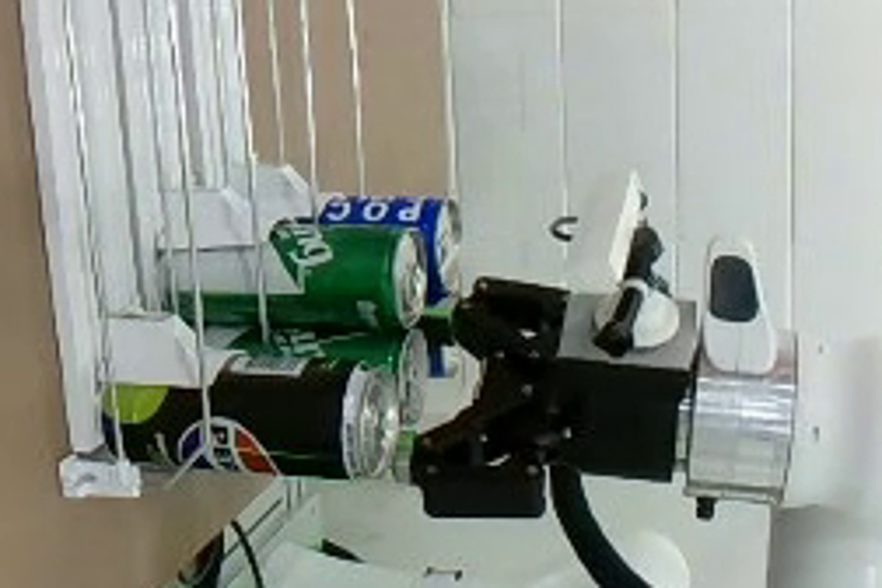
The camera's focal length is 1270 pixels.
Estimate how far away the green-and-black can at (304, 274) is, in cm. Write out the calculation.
True size ≈ 13.0 cm
Endpoints: (172, 270), (424, 279)
Size in the image = √((424 − 172)² + (279 − 270)²) = 252 px
Depth = focal length × true size ÷ size in the image = 1270 × 13.0 ÷ 252 = 65.5 cm
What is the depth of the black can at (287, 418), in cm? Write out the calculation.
True size ≈ 13.7 cm
Endpoints: (110, 418), (400, 418)
Size in the image = 400 − 110 = 290 px
Depth = focal length × true size ÷ size in the image = 1270 × 13.7 ÷ 290 = 60.0 cm
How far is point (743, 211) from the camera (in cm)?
195.5
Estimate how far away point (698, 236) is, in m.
2.00
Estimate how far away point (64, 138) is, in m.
0.56
